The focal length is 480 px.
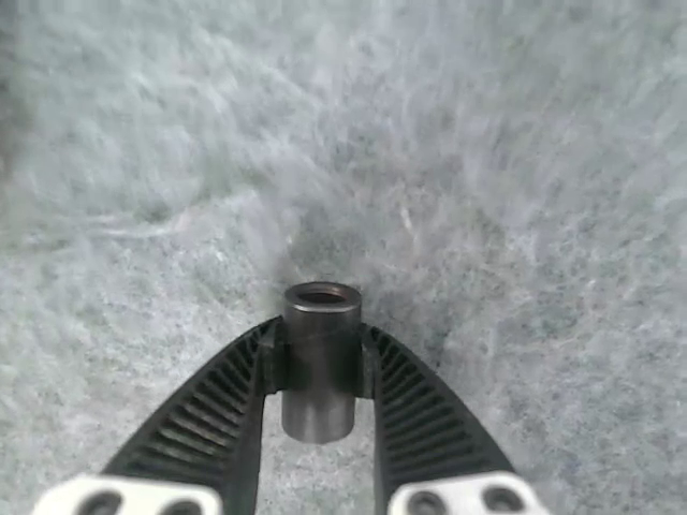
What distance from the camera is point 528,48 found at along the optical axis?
10.8 cm

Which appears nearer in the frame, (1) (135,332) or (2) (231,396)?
(2) (231,396)

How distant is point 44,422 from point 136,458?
69mm

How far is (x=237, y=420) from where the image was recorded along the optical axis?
0.089 meters

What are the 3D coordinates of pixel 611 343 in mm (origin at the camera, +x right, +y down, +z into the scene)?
(64, 21, 120)

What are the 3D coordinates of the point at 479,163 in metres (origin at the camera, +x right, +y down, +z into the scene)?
(0.029, -0.022, 0.113)

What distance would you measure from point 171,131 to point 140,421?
0.075 meters

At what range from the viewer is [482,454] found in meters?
0.082

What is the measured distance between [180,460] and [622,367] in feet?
0.342

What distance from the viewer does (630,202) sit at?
4.46 inches

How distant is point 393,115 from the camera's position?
0.112 m

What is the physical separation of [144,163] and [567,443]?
0.416ft

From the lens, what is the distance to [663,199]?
11.3 cm

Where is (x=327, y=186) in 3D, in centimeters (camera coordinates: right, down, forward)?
(-0.6, -1.7, 11.6)

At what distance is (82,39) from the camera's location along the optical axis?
11.1cm

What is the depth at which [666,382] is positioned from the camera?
0.400 ft

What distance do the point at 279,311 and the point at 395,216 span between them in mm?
38

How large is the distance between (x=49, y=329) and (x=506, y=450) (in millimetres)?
121

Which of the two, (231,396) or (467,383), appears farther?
(467,383)

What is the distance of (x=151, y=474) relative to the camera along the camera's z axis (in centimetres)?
7.5
